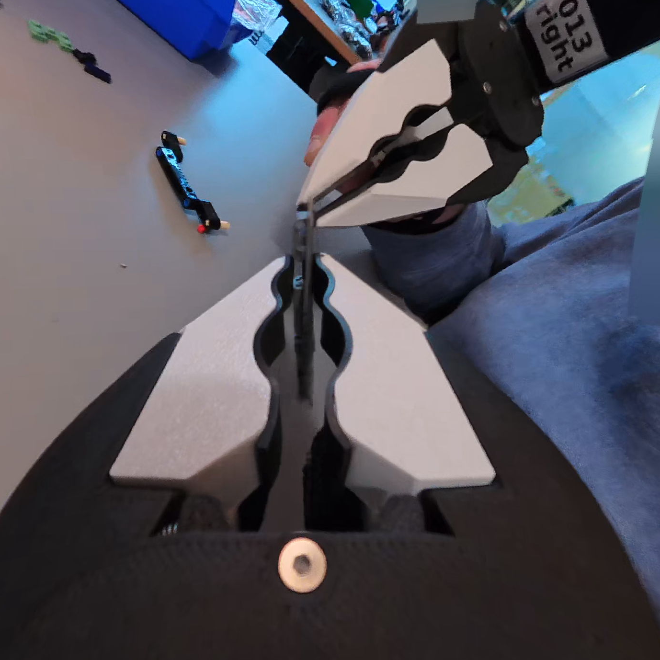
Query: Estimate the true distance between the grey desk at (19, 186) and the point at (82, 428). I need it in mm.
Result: ~160 mm
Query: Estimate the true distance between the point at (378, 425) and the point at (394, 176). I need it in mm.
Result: ~109 mm
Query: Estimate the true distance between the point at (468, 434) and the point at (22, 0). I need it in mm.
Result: ~373 mm
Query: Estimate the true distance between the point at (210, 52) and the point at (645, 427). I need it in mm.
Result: ~493 mm
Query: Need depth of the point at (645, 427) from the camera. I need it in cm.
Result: 18.6 cm.
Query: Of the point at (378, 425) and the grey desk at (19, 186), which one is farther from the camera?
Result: It would be the grey desk at (19, 186).
